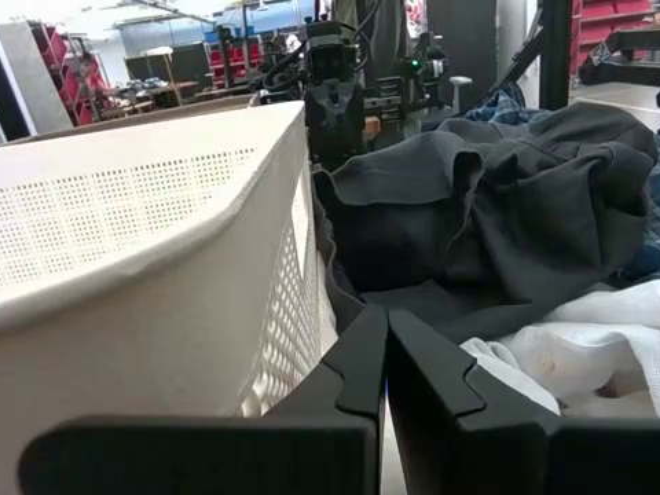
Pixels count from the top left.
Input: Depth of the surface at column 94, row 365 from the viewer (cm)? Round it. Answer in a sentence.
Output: The distance between the lens and the surface at column 94, row 365 is 7 cm.
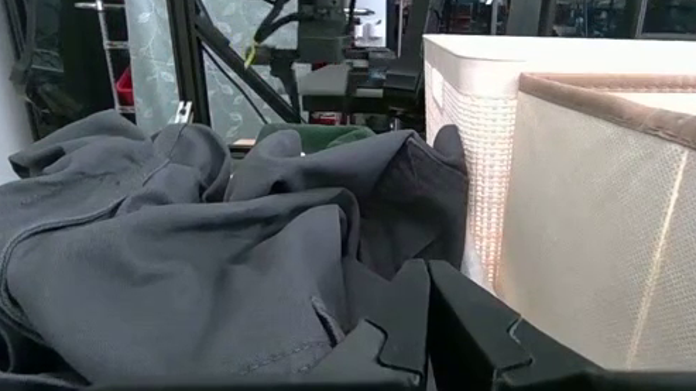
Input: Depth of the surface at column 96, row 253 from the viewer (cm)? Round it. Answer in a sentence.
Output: The distance between the lens and the surface at column 96, row 253 is 22 cm.
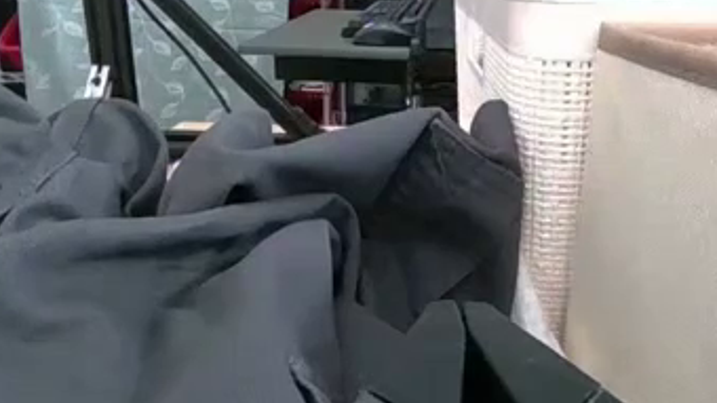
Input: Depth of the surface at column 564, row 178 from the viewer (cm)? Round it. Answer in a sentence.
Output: The distance between the lens and the surface at column 564, row 178 is 28 cm.
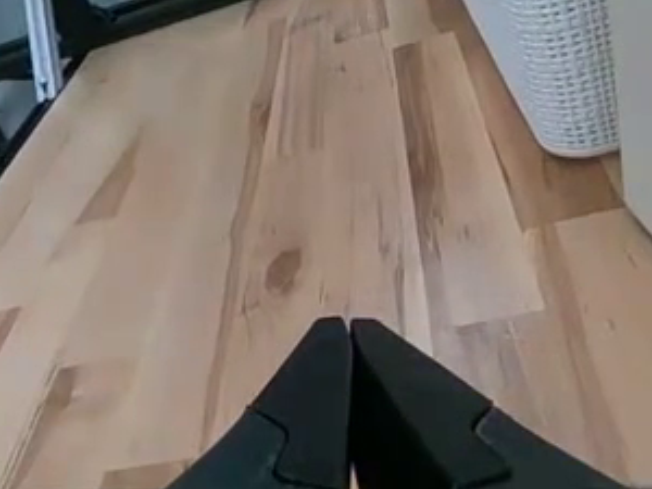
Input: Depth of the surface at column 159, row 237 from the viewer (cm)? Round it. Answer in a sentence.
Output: The distance between the lens and the surface at column 159, row 237 is 39 cm.
